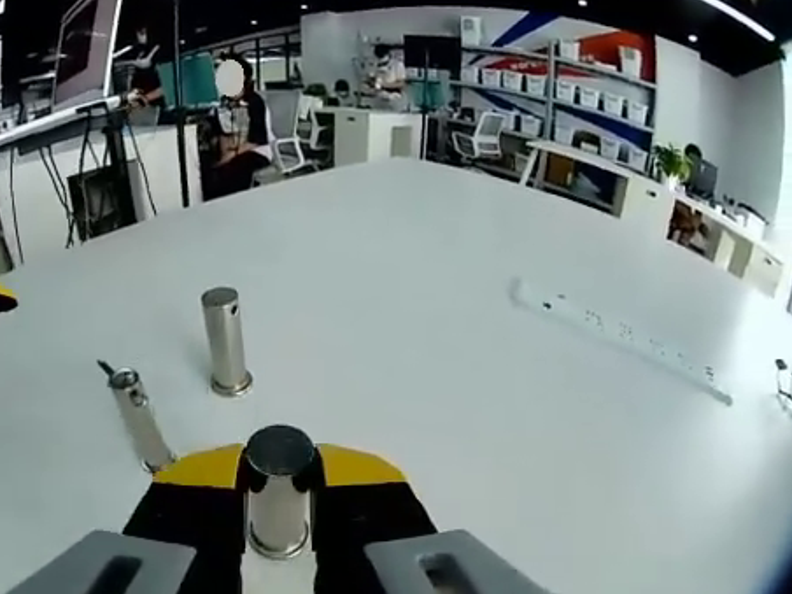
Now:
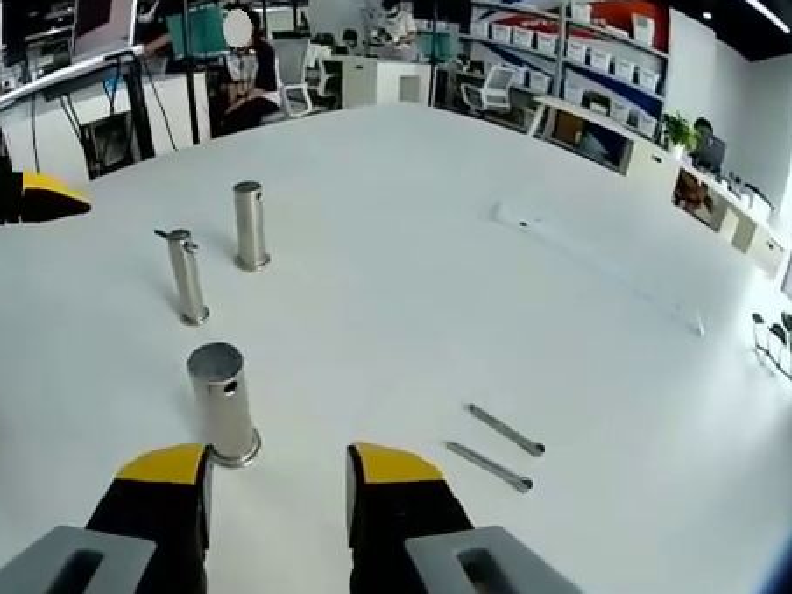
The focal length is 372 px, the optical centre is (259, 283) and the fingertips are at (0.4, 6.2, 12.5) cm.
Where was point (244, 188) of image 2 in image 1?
[216, 299]
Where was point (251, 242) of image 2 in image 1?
[227, 364]
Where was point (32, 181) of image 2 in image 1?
out of view
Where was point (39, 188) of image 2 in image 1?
out of view
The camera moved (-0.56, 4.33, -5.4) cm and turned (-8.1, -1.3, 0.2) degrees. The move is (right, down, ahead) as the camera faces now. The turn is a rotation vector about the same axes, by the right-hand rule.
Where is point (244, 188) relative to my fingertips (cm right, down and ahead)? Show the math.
Match in image 1: (216, 299)
Lens distortion: small
Corrected for the turn = (216, 299) rotated by (8.1, 1.3, -0.2) degrees = (224, 246)
Shift in y = 246 - 188 = 58 px
Pixels from centre = 246 - 283 = -37 px
Depth = (focal length · move down - pixels from centre · move ahead) / shift = (372 · 4.33 - (-37) · (-5.4)) / 58 = (1610.76 - 199.8) / 58 = 1410.96 / 58 = 24.3 cm
Right of the camera = (x - centre x) · depth / focal length = (244 - 259) · 24.3 / 372 = -1.0 cm
Down from the camera = (y - centre y) · depth / focal length = (188 - 283) · 24.3 / 372 = -6.2 cm
From the fingertips = (right, down, depth) - fingertips = (-1.0, -6.2, 24.3) - (0.4, 6.2, 12.5) = (-1.4, -12.4, 11.8) cm
If I closed now, would that point be between the fingertips? no
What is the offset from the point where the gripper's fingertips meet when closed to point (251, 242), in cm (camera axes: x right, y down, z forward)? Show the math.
Match in image 1: (227, 364)
Lens distortion: small
Corrected for the turn = (227, 364) rotated by (8.1, 1.3, -0.2) degrees = (236, 310)
Shift in y = 310 - 242 = 68 px
Pixels from centre = 310 - 283 = 27 px
Depth = (focal length · move down - pixels from centre · move ahead) / shift = (372 · 4.33 - 27 · (-5.4)) / 68 = (1610.76 - (-145.8)) / 68 = 1756.56 / 68 = 25.8 cm
Right of the camera = (x - centre x) · depth / focal length = (251 - 259) · 25.8 / 372 = -0.6 cm
Down from the camera = (y - centre y) · depth / focal length = (242 - 283) · 25.8 / 372 = -2.8 cm
From the fingertips = (right, down, depth) - fingertips = (-0.6, -2.8, 25.8) - (0.4, 6.2, 12.5) = (-1.0, -9.0, 13.3) cm
If I closed now, would that point be between the fingertips? no
